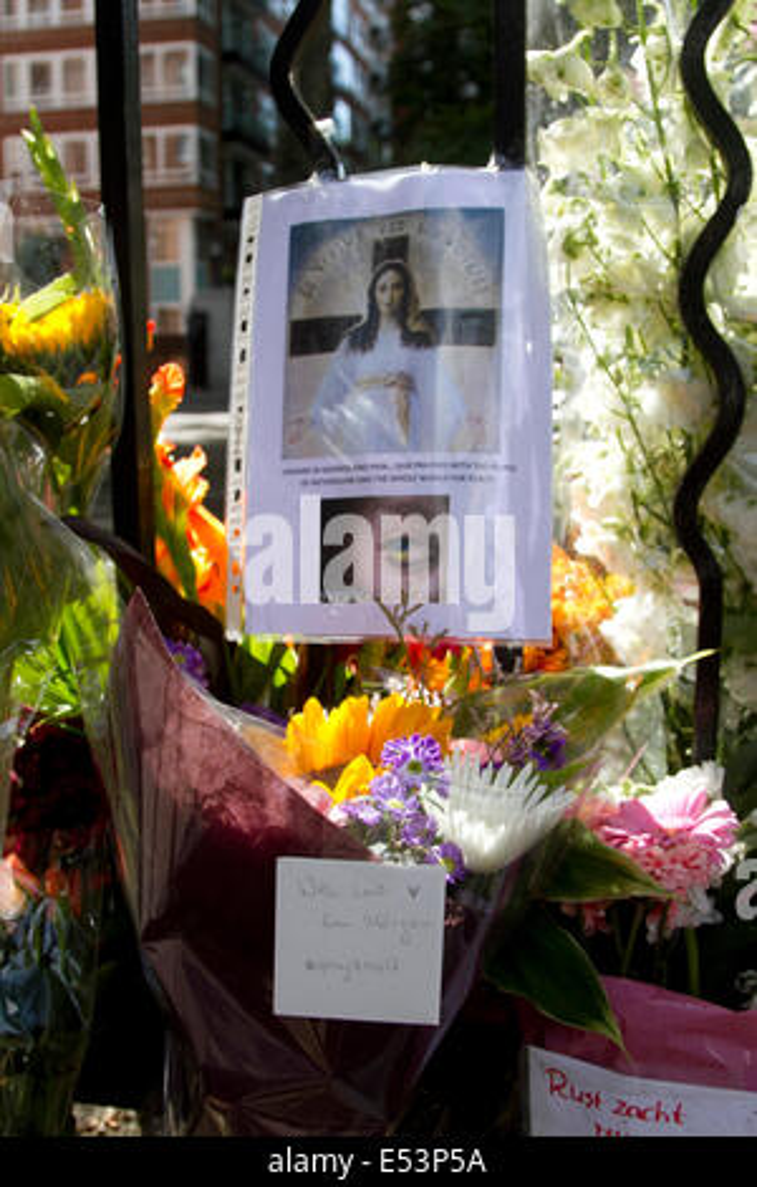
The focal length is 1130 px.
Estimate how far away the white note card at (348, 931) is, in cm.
66.9
